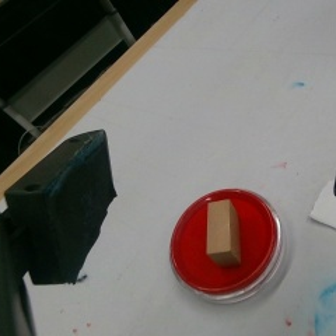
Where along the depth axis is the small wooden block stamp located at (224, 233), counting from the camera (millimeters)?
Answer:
179
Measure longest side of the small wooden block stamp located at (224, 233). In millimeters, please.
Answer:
41
